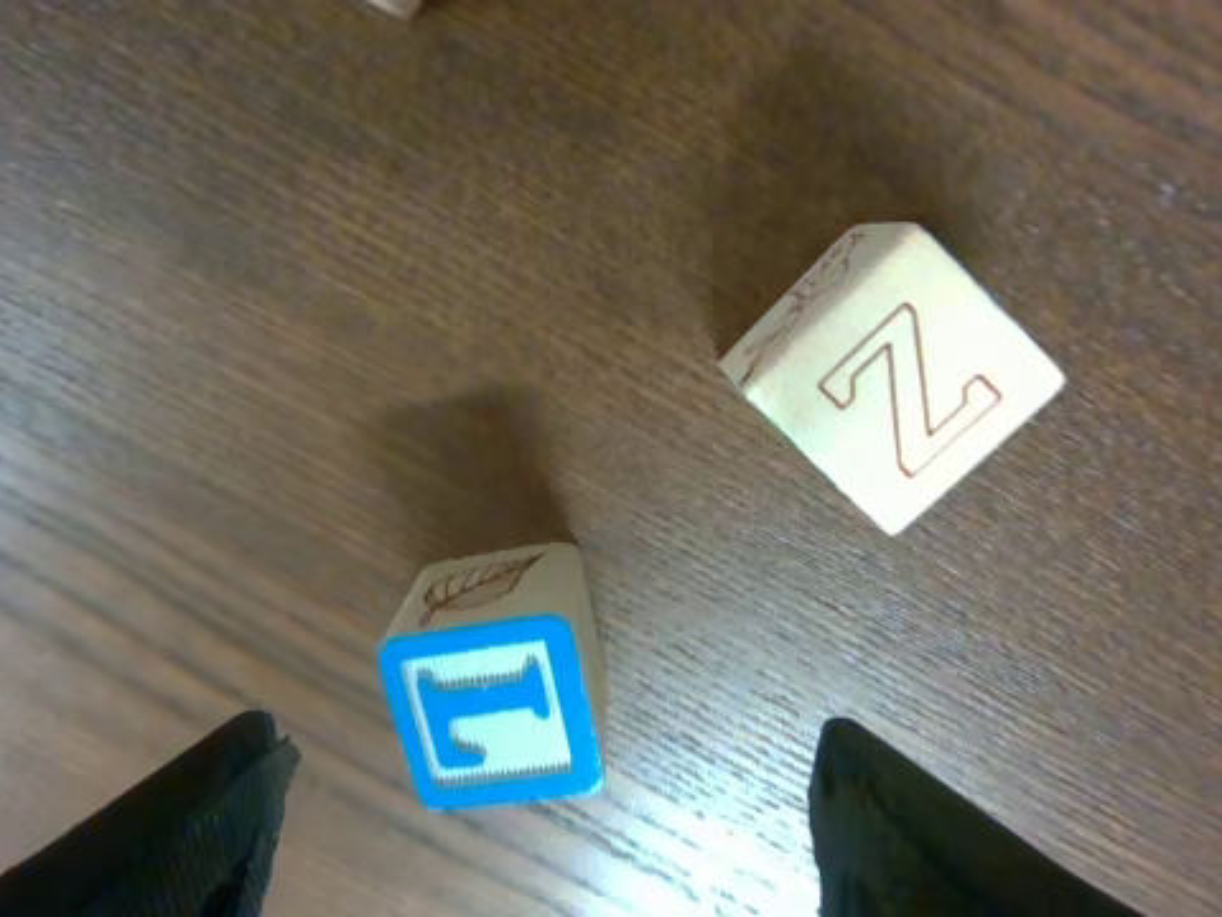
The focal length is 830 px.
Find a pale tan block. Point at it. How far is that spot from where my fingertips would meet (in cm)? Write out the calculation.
Where the fingertips would meet: at (540, 759), depth ≈ 9.5 cm
Pale tan block: at (892, 370), depth ≈ 10.9 cm
Forward = object depth - fingertip depth = 10.9 - 9.5 = 1.4 cm
Right of the fingertips ≈ 4.6 cm
Down from the fingertips ≈ -4.6 cm
Straight-line distance = √(forward² + right² + down²) = √(1.4² + 4.6² + (-4.6)²) = 6.7 cm
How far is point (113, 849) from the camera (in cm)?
6.2
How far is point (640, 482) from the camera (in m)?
0.147
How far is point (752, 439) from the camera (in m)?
0.144
